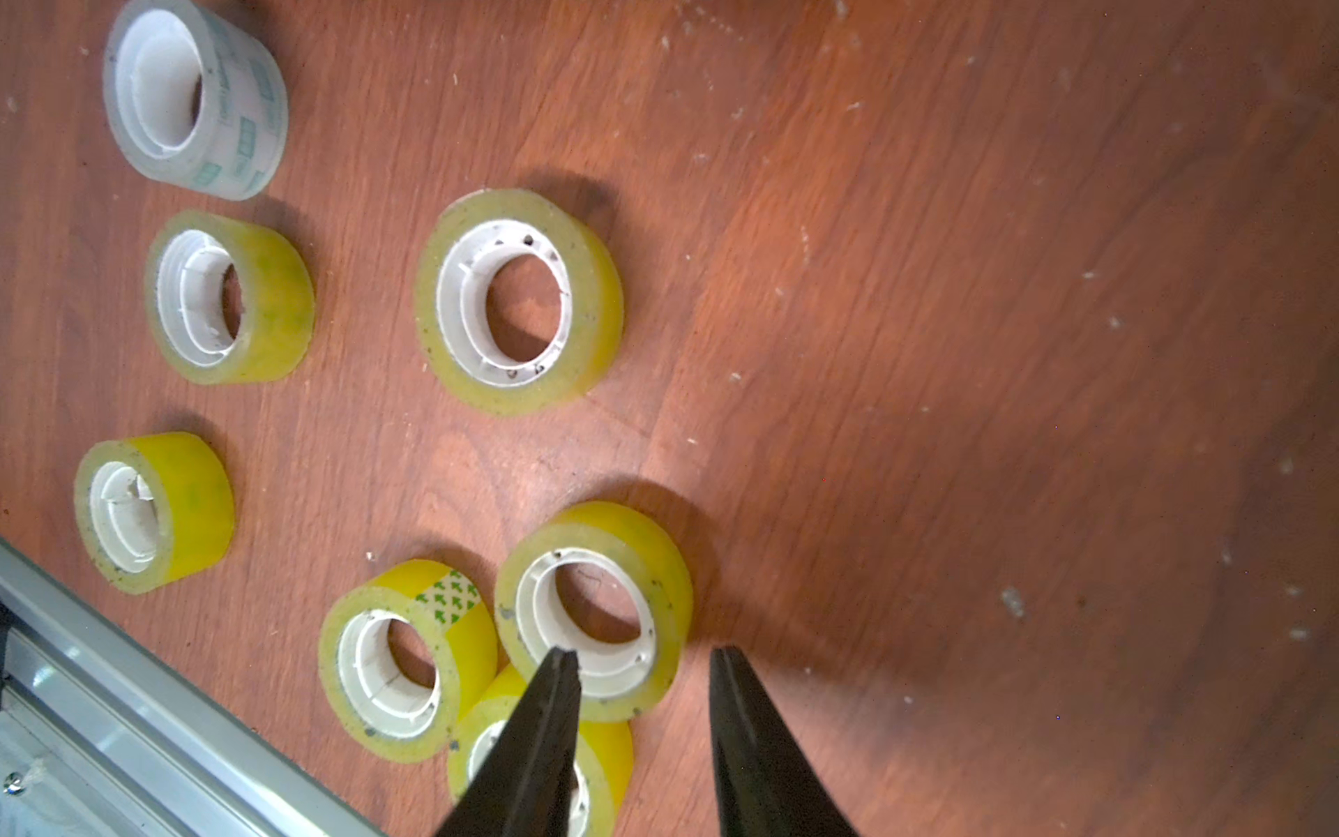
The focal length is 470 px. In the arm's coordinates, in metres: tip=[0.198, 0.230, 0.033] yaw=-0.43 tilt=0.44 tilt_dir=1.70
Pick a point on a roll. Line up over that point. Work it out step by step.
Roll: pixel (499, 224)
Spot straight below the gripper: (667, 650)
Offset right in the image ≈ -0.039 m
Offset up in the image ≈ 0.089 m
Image right, in the arm's axes = (cos(yaw), sin(yaw)) = (cos(-0.43), sin(-0.43)) = (0.909, -0.417)
Image up, in the arm's axes = (-sin(yaw), cos(yaw)) = (0.417, 0.909)
Move = offset right · image right + offset up · image up = -0.039 · (0.909, -0.417) + 0.089 · (0.417, 0.909) = (0.002, 0.097) m
New position = tip + move = (0.198, 0.230) + (0.002, 0.097) = (0.200, 0.327) m
Distance to move = √(0.002² + 0.097²) = 0.097 m
Lined up before moving (within 0.02 m)? 0.097 ≥ 0.02, so no
